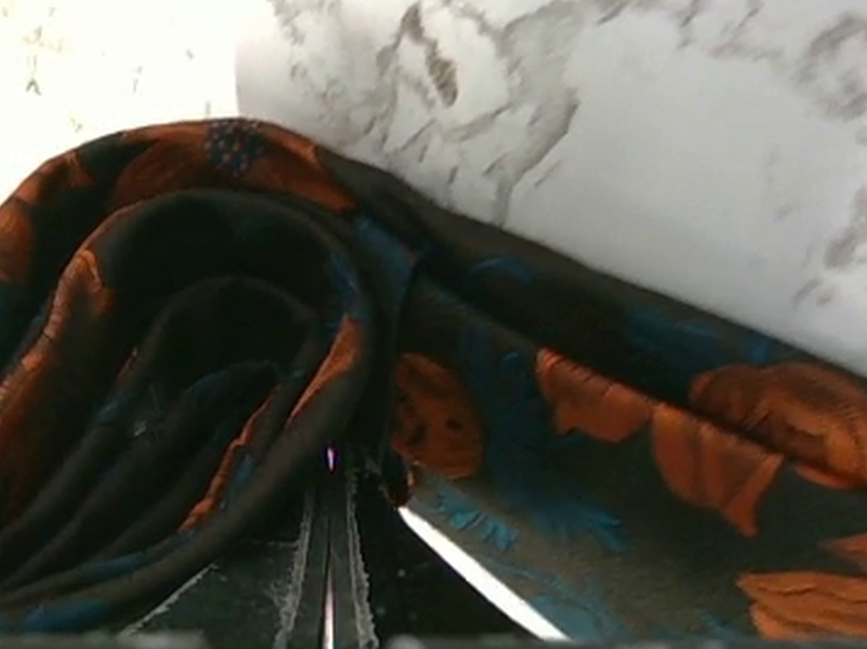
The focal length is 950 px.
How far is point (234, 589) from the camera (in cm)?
8.9
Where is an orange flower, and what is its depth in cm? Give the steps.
Location: (800, 407)
Opposite edges: (780, 451), (830, 367)
Size in pixels = √((830 - 780)² + (451 - 367)²) = 98 px
Real size ≈ 1.0 cm
Distance from the camera = focal length × real size / size in pixels = 950 × 1.0 / 98 = 9.7 cm
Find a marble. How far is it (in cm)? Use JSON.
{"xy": [746, 23], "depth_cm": 9.1}
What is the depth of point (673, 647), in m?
0.034
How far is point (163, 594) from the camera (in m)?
0.089
